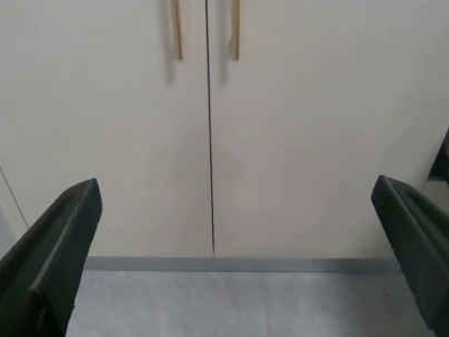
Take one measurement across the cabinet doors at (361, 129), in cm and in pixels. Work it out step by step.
Real size ≈ 40.5 cm
Opposite edges: (211, 129), (447, 129)
Apparent size = 447 - 211 = 236 px
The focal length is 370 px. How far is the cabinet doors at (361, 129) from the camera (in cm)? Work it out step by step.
Depth = focal length * real size / apparent size = 370 * 40.5 / 236 = 63.5 cm
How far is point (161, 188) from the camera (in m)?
0.732
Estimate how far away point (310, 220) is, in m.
0.783
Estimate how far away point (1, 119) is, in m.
0.633
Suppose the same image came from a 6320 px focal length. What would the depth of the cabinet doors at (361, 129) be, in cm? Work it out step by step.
Depth = focal length * real size / apparent size = 6320 * 40.5 / 236 = 1084.6 cm
